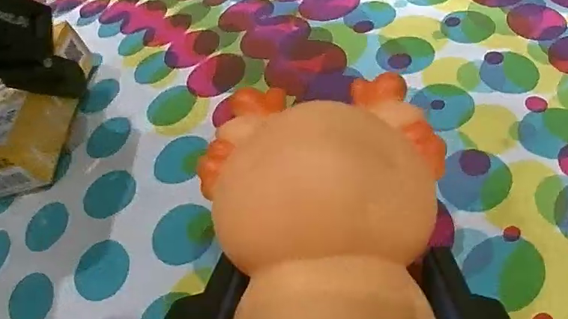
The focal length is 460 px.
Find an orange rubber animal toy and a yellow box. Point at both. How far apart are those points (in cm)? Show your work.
Orange rubber animal toy: pixel (320, 192), depth ≈ 9.0 cm
Yellow box: pixel (7, 152), depth ≈ 15.4 cm
Difference across the image ≈ 13.1 cm
Depth difference = 15.4 - 9.0 = 6.4 cm
Total distance = √(difference across the image² + depth difference²) = √(13.1² + 6.4²) = 14.6 cm
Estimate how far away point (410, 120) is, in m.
0.112
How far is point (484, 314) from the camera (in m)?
0.083
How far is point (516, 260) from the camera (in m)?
0.125
